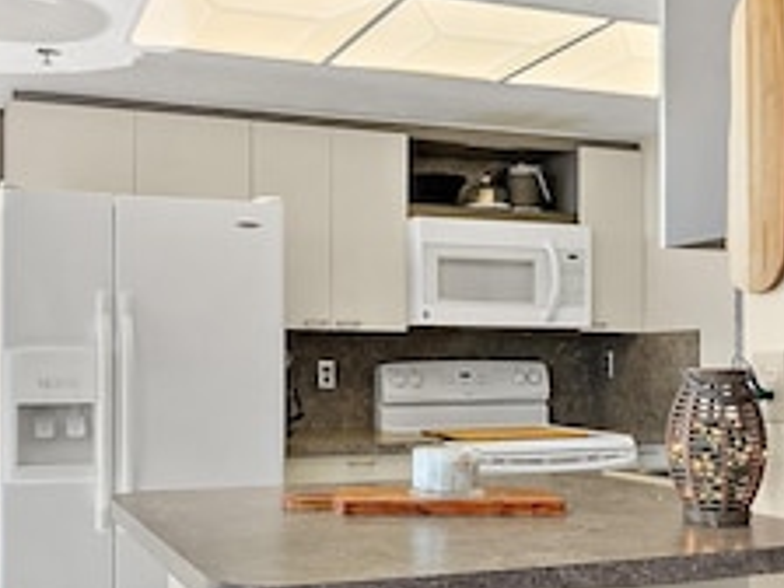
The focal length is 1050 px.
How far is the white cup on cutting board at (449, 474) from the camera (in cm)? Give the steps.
Edges: (410, 470), (479, 470)
Actual span ~ 12.7 cm
Span in the image = 479 - 410 = 69 px
Distance from the camera = focal length * actual span / span in the image = 1050 * 12.7 / 69 = 193.3 cm
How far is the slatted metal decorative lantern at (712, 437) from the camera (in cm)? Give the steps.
Edges: (720, 367), (713, 526)
Actual span ~ 25.4 cm
Span in the image = sqrt((720 - 713)**2 + (526 - 367)**2) = 159 px
Distance from the camera = focal length * actual span / span in the image = 1050 * 25.4 / 159 = 167.7 cm
